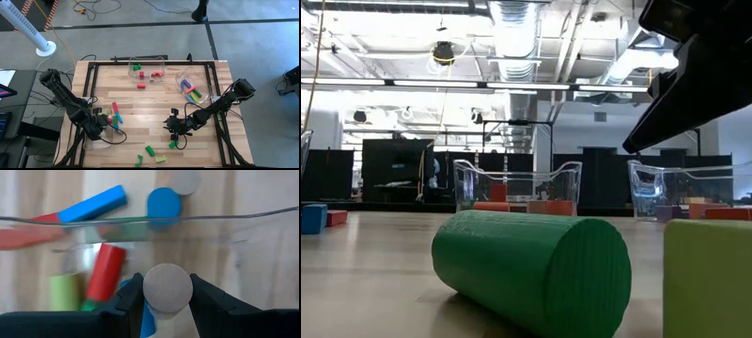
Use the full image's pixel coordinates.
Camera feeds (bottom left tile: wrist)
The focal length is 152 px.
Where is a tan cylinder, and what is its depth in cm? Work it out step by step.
Location: (166, 286)
Edges: (145, 298), (191, 282)
Size in pixels = sqrt((191 - 145)^2 + (298 - 282)^2) = 49 px
Real size ≈ 2.9 cm
Distance = focal length * real size / size in pixels = 152 * 2.9 / 49 = 9.0 cm
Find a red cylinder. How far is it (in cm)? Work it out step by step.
Location: (105, 272)
Edges: (97, 301), (114, 246)
Size in pixels = sqrt((114 - 97)^2 + (301 - 246)^2) = 58 px
Real size ≈ 5.8 cm
Distance = focal length * real size / size in pixels = 152 * 5.8 / 58 = 15.2 cm
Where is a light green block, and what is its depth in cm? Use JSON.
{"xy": [65, 292], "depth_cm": 15.2}
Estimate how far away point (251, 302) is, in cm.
20.0
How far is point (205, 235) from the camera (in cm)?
19.4
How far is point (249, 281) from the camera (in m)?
0.200
